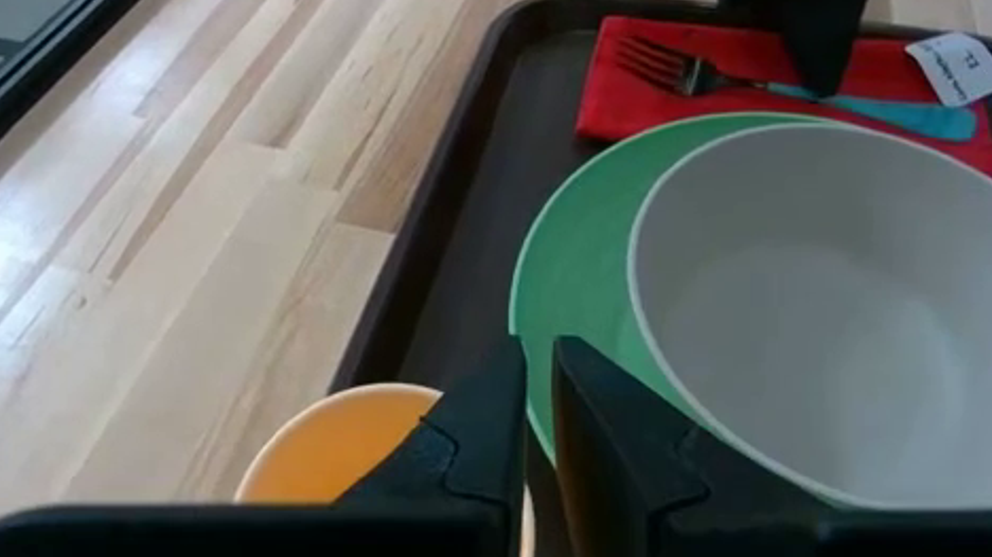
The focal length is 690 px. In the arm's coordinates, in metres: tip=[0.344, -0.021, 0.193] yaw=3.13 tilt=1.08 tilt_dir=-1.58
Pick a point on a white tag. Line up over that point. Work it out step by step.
White tag: at (957, 68)
Where the gripper would land: below the picture
Error right in the picture ~ 0.264 m
Error up in the picture ~ 0.287 m
Picture right, in the arm's axes = (cos(yaw), sin(yaw)) = (cos(3.13), sin(3.13)) = (-1.000, 0.012)
Picture up, in the arm's axes = (-sin(yaw), cos(yaw)) = (-0.012, -1.000)
Move = error right * picture right + error up * picture up = 0.264 * (-1.000, 0.012) + 0.287 * (-0.012, -1.000) = (-0.267, -0.284) m
Goal = tip + move = (0.344, -0.021) + (-0.267, -0.284) = (0.077, -0.305) m
Distance to move = sqrt((-0.267)**2 + (-0.284)**2) = 0.390 m
Lined up before the move (within 0.02 m)? 0.390 >= 0.02, so no
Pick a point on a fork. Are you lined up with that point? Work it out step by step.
Fork: at (904, 115)
Where the gripper would land: below the picture
Error right in the picture ~ 0.229 m
Error up in the picture ~ 0.265 m
Picture right, in the arm's axes = (cos(yaw), sin(yaw)) = (cos(3.13), sin(3.13)) = (-1.000, 0.012)
Picture up, in the arm's axes = (-sin(yaw), cos(yaw)) = (-0.012, -1.000)
Move = error right * picture right + error up * picture up = 0.229 * (-1.000, 0.012) + 0.265 * (-0.012, -1.000) = (-0.232, -0.262) m
Goal = tip + move = (0.344, -0.021) + (-0.232, -0.262) = (0.112, -0.283) m
Distance to move = sqrt((-0.232)**2 + (-0.262)**2) = 0.350 m
Lined up (within 0.02 m)? 0.350 >= 0.02, so no
